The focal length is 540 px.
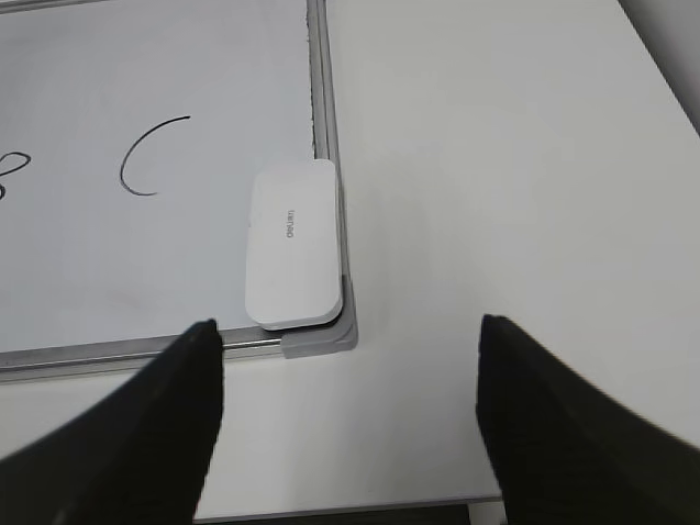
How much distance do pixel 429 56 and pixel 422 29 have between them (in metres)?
0.042

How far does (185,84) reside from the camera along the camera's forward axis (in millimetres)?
510

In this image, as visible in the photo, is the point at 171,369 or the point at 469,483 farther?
the point at 469,483

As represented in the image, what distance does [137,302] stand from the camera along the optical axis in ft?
1.283

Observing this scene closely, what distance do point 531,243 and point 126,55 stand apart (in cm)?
43.5

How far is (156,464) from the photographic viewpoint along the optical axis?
0.084 meters

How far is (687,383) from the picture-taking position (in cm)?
32.8

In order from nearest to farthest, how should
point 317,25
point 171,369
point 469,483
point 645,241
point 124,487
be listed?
point 124,487
point 171,369
point 469,483
point 645,241
point 317,25

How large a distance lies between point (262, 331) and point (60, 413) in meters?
0.140

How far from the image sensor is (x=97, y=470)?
6.8cm

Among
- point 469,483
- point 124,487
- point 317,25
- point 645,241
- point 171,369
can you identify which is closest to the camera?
point 124,487

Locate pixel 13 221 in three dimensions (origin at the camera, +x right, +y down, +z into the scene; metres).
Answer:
(-0.273, -0.034, 0.443)

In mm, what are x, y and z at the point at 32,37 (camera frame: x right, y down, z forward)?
(-343, -243, 579)

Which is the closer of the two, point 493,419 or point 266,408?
point 493,419

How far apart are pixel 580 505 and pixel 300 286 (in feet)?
0.977

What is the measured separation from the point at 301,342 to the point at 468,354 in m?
0.109

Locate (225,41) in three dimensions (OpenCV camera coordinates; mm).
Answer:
(-125, -223, 538)

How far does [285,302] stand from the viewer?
36.1 cm

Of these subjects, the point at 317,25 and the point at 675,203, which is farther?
the point at 317,25

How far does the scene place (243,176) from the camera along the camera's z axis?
1.454ft

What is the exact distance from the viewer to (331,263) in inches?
14.55

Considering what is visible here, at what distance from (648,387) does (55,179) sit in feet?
1.557

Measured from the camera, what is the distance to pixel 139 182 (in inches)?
17.79
